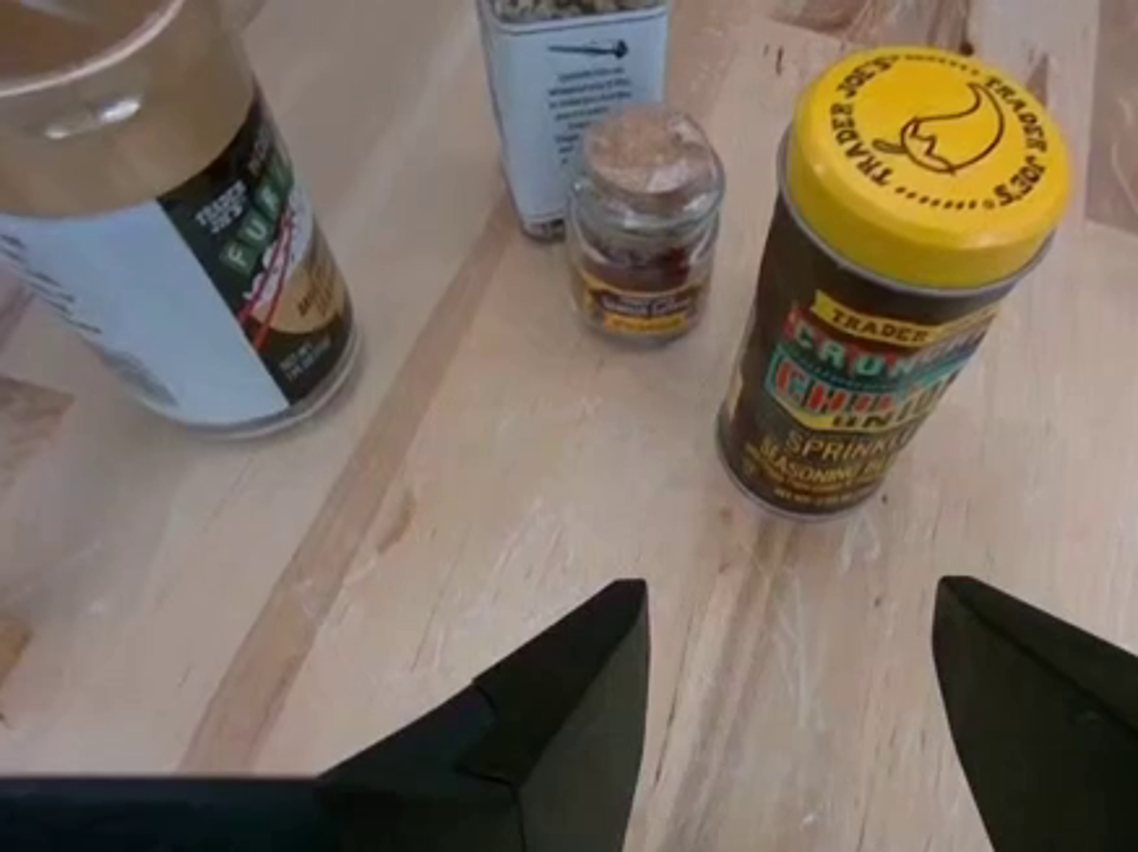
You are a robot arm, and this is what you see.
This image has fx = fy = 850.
How far should the jaws open to grab the yellow-lidded jar, in inches?
Answer:
1.7
